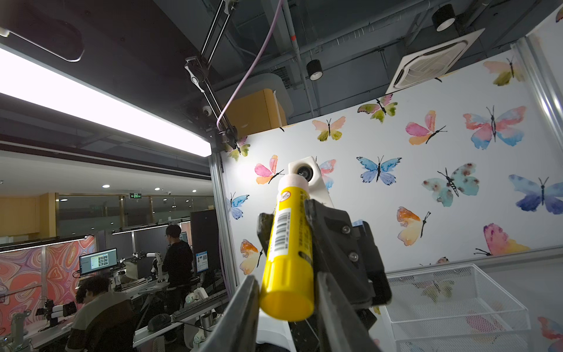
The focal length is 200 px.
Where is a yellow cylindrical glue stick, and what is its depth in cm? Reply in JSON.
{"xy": [288, 285], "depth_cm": 8.1}
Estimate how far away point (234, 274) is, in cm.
69.5
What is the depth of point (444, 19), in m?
1.935
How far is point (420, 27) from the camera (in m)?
2.279
